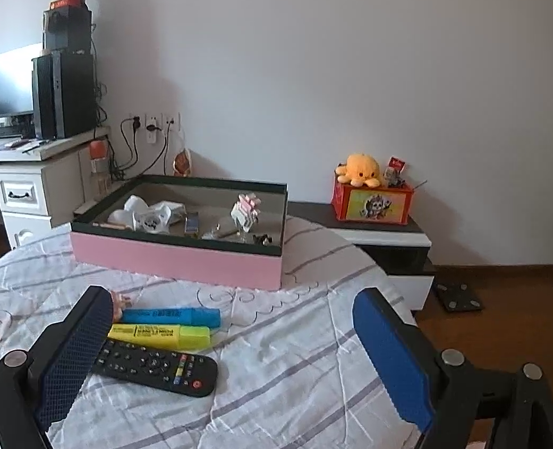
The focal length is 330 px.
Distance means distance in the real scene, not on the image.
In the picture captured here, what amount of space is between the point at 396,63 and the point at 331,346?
1373mm

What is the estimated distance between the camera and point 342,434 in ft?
0.68

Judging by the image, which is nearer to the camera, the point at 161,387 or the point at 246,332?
the point at 161,387

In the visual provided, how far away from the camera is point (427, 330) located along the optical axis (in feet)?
4.31

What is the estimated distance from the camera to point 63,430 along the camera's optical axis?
17.0 cm

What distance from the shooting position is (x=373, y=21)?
1207 millimetres

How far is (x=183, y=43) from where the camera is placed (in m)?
1.24

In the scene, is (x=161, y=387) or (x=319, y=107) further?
(x=319, y=107)

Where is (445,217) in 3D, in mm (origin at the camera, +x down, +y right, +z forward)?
(-21, 898, 1564)

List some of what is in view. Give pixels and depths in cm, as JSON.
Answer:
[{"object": "orange plush", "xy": [362, 169], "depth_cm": 127.2}, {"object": "black remote", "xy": [158, 368], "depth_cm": 24.3}, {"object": "low cabinet", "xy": [386, 243], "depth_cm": 121.2}, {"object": "yellow highlighter", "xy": [163, 336], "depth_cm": 27.8}, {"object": "pink box", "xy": [179, 259], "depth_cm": 37.1}]

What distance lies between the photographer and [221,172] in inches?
58.08

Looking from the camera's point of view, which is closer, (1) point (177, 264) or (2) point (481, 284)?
(1) point (177, 264)

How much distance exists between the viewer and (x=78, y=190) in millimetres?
1180

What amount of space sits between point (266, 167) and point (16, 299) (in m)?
1.26

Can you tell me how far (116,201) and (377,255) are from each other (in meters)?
1.03

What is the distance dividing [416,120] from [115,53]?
143.8cm

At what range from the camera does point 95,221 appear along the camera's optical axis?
1.367ft

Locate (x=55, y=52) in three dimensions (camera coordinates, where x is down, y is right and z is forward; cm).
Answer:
(-67.0, -84.3, 93.0)
